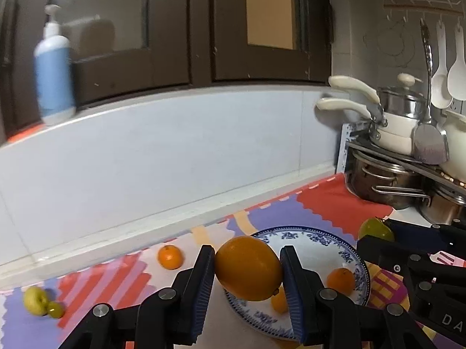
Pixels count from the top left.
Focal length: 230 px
The vector from the orange fruit near (248, 268) to the blue-patterned white plate near (322, 252) has a length of 0.292m.
To grasp the orange fruit near (248, 268), the gripper must open about 0.030m.
The orange fruit near (248, 268) is at a depth of 0.100m.
Of the blue-patterned white plate and the green fruit near (374, 227), the camera is farther from the blue-patterned white plate.
